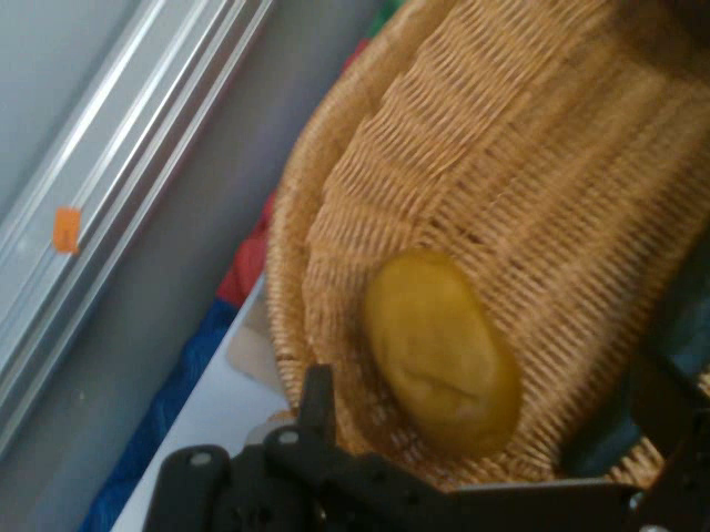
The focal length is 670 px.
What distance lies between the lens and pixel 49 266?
1.556 feet

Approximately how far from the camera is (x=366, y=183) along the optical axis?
0.322 m

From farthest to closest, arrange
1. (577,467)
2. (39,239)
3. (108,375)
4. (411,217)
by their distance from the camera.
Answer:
(108,375)
(39,239)
(411,217)
(577,467)

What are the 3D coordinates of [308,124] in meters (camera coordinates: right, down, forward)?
(-0.020, -0.061, 0.291)

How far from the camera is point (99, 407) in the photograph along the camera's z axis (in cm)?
60.2

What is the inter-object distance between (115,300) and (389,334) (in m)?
0.360

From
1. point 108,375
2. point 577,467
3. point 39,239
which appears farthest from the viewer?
point 108,375

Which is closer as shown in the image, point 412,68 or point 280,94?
point 412,68

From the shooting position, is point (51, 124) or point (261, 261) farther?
point (261, 261)

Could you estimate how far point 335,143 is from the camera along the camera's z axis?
11.74 inches

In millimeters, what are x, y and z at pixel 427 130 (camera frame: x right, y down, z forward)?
(35, -67, 332)

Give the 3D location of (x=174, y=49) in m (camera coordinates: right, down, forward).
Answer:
(-0.130, -0.156, 0.486)

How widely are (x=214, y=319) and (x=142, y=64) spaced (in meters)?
0.243

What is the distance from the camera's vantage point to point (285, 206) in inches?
10.96

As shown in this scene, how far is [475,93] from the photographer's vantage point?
13.23 inches

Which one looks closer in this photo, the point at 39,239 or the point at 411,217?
the point at 411,217

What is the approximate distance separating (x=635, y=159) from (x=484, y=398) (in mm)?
144

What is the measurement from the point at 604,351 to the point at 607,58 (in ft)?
0.476

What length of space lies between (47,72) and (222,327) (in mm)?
258

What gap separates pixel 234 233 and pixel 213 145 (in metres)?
0.107

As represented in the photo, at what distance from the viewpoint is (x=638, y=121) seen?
0.323 m

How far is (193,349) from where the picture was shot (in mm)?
608

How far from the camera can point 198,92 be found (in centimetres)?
50.9
